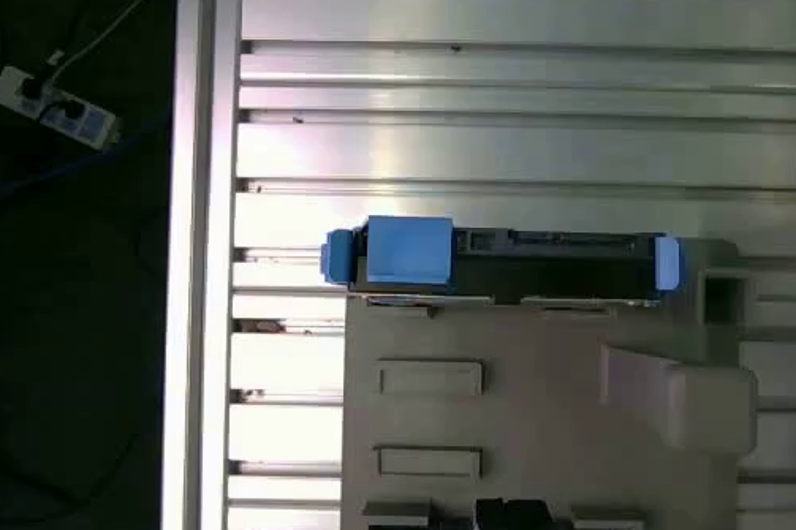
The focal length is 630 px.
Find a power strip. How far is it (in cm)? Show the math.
Pixel: (95, 127)
Endpoints: (48, 127), (65, 91)
Size in the image = √((65 − 48)² + (127 − 91)²) = 40 px
True size ≈ 7.3 cm
Depth = focal length × true size / size in the image = 630 × 7.3 / 40 = 115.0 cm
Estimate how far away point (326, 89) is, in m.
0.36
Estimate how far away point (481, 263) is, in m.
0.20
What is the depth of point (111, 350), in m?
1.16
